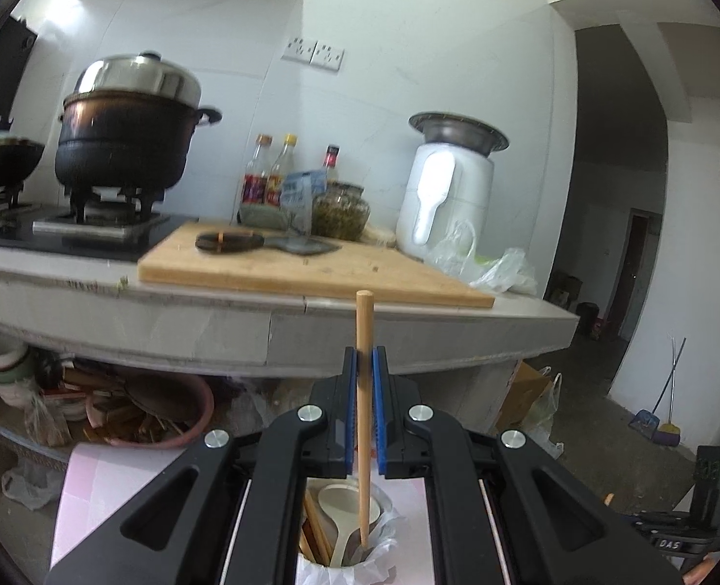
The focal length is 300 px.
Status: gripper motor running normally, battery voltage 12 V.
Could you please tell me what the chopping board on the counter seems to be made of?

Wood, or possibly bamboo.

Checking: how far is the concrete worktop at <411, 314> from my camera right now?

Its depth is about 325 mm.

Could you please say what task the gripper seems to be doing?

It seems to be putting a thin stick into a container of utensils or taking it out.

Checking: how far is the white electric cooker at <441, 193> from my camera right now?

Depth: 615 mm.

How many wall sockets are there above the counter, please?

There are two wall sockets side by side.

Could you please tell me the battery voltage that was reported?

The reported battery voltage is 12 V.

